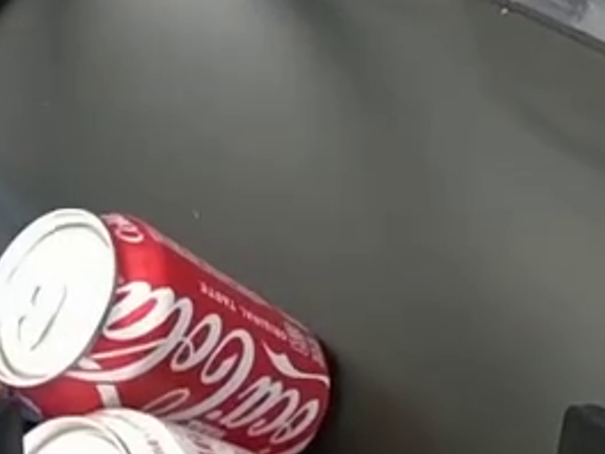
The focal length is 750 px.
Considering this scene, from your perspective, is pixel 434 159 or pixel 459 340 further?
pixel 434 159

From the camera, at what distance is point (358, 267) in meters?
0.306

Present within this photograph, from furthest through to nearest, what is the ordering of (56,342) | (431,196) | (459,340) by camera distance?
(431,196) → (459,340) → (56,342)

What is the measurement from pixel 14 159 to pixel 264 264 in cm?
22.7

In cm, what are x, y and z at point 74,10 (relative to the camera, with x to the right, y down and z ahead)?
(-15.6, -14.7, 50.5)

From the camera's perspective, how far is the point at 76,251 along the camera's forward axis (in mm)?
208

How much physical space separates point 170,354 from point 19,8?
1.422ft

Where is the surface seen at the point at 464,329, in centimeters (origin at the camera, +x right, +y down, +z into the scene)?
(5.8, 3.7, 27.3)

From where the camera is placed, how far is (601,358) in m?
0.246

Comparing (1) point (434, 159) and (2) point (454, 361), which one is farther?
(1) point (434, 159)

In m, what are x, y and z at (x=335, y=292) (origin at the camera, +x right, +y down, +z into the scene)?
(0.013, 0.027, 0.307)

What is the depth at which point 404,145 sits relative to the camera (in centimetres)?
32.1

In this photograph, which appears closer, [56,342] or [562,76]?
[56,342]

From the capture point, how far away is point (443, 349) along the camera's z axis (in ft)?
0.897

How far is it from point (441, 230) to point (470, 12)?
101 mm

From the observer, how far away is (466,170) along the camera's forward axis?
30.1 centimetres

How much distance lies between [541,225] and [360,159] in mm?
85

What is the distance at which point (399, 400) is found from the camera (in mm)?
273

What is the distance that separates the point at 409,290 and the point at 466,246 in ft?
0.087

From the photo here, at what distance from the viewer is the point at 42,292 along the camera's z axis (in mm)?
207

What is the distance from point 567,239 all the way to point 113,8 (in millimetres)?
334

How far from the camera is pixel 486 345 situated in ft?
0.874

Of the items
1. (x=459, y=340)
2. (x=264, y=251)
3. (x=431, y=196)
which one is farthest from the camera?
(x=264, y=251)
